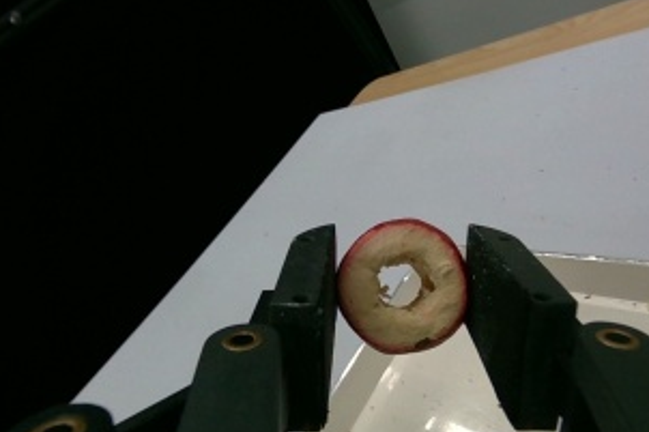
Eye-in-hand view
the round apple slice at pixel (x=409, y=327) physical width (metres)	0.023
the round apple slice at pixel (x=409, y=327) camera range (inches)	3.2
